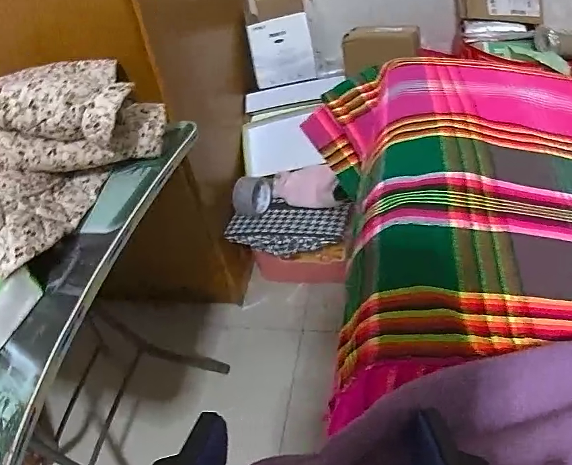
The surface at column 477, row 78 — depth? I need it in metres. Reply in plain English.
Roughly 0.298 metres.
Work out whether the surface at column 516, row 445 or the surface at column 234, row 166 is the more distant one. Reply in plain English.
The surface at column 234, row 166 is farther.
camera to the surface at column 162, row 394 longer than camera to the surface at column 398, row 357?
yes
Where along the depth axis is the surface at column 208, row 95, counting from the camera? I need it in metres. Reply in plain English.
That's 0.849 metres.
